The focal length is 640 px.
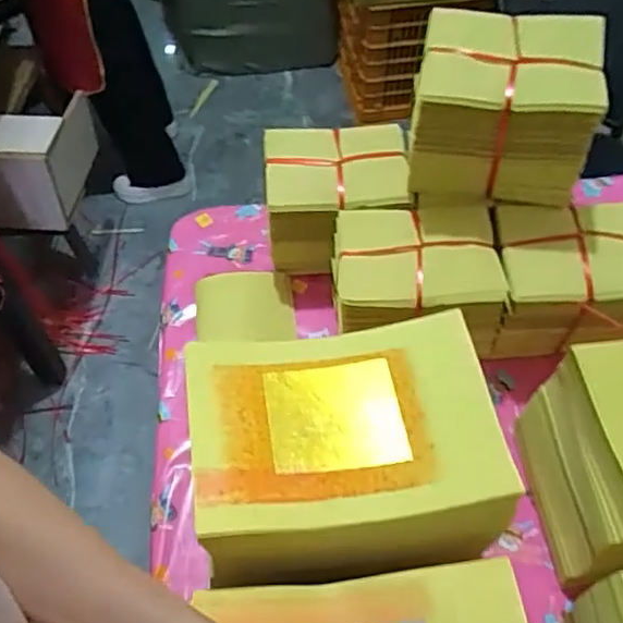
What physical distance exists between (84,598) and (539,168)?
53.8 centimetres

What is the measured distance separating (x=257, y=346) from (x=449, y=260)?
0.850ft

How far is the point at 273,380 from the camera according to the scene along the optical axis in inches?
19.97

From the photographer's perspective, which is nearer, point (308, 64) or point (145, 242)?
point (145, 242)

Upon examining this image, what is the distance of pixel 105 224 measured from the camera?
1.931m

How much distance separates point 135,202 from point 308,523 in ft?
5.437

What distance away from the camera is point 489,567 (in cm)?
44.6

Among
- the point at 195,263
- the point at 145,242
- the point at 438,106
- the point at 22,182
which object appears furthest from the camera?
the point at 145,242

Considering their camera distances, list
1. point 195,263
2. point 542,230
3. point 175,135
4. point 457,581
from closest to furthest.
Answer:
point 457,581, point 542,230, point 195,263, point 175,135

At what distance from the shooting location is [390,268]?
67.2cm

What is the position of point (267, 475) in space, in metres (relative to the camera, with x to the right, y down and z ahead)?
(-0.032, 0.119, 0.457)

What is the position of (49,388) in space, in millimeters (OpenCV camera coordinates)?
(-665, 195, 1583)

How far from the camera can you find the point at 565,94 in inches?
22.54

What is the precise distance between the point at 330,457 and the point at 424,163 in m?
0.332

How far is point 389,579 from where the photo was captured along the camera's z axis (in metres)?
0.457

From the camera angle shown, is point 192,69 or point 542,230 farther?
point 192,69

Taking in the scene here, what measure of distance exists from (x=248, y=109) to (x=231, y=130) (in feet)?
0.444

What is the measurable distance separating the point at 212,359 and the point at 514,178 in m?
0.357

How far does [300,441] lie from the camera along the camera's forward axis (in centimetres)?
47.7

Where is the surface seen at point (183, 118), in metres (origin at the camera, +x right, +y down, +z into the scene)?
(-0.416, -0.623, 2.091)

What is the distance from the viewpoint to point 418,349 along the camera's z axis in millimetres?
520

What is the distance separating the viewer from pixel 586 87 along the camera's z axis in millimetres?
564

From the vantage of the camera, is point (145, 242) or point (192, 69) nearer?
point (145, 242)
